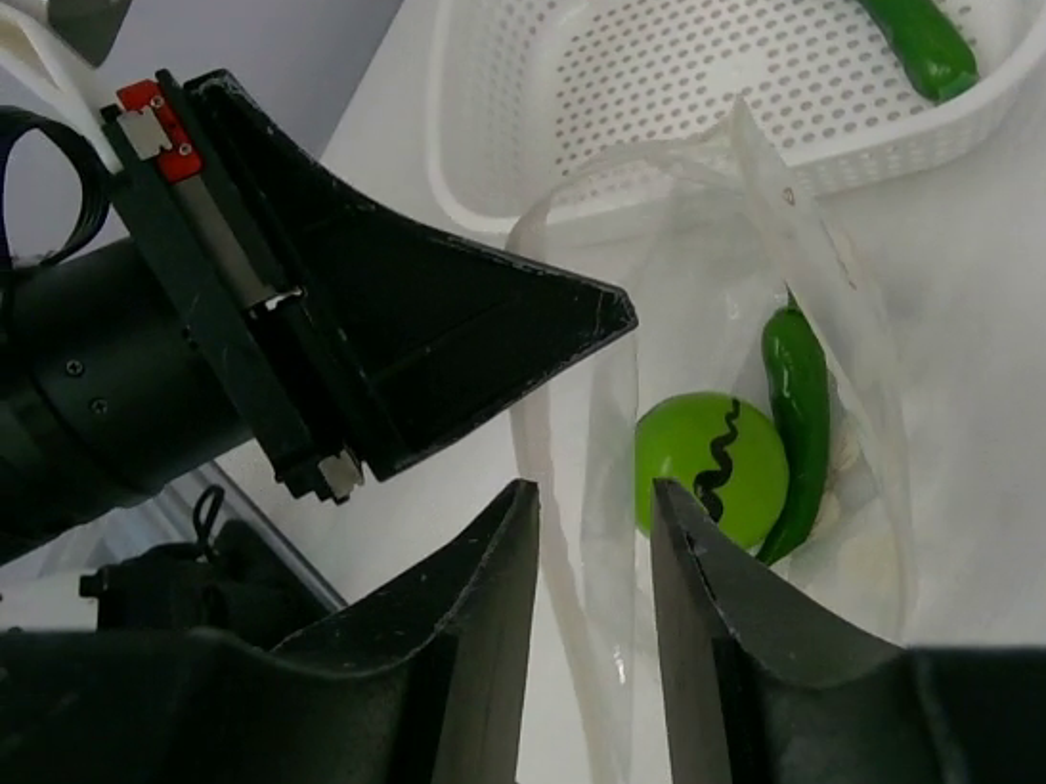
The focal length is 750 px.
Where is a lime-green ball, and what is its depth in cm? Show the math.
Location: (712, 442)
Endpoints: (634, 457), (786, 478)
Span in pixels = √((786 − 634)² + (478 − 457)²) = 153 px
Physical span ≈ 7.1 cm
Distance = focal length × physical span / span in pixels = 750 × 7.1 / 153 = 34.8 cm
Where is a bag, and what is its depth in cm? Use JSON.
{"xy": [723, 236], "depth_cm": 45.3}
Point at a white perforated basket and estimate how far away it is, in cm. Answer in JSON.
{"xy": [588, 39], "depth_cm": 53.4}
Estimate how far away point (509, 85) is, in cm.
53.1
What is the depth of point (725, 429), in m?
0.345
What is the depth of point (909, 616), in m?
0.360
